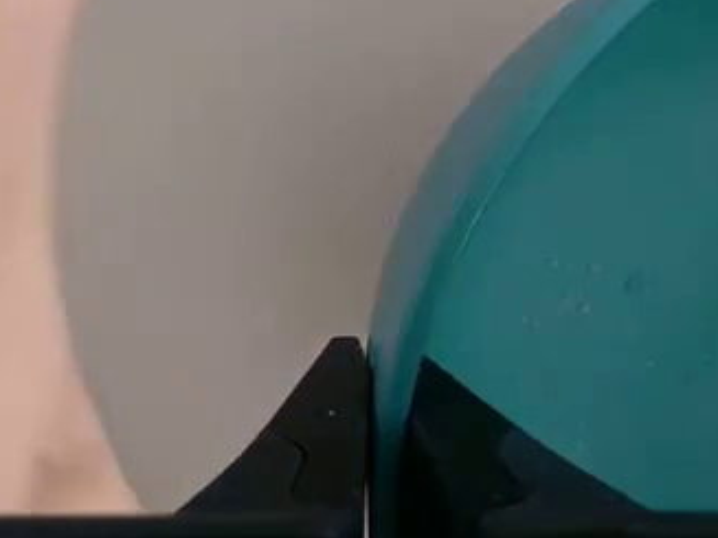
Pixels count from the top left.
Q1. Which one is farther, camera-wise: the spot at (547, 286) or the spot at (222, 451)?
A1. the spot at (222, 451)

Q2. Estimate the true distance between the spot at (407, 405) and the spot at (185, 178). A rough figure will do.
A2. 127 millimeters

Q3. Along the viewing direction, how far away is the spot at (354, 378)? A rough figure will do.
A3. 88 millimeters

Q4. Depth estimate for the spot at (178, 69), please. A rough figure will do.
A4. 184 millimeters

Q5. The spot at (354, 378) to the spot at (238, 258), how far? A rough figure will do.
A5. 113 millimeters

Q6. So how far away from us is the spot at (185, 178) in this picture? A rough figure will do.
A6. 190 millimeters

Q7. what is distance of the spot at (238, 258) to the camera
A rough figure will do.
A7. 195 millimeters

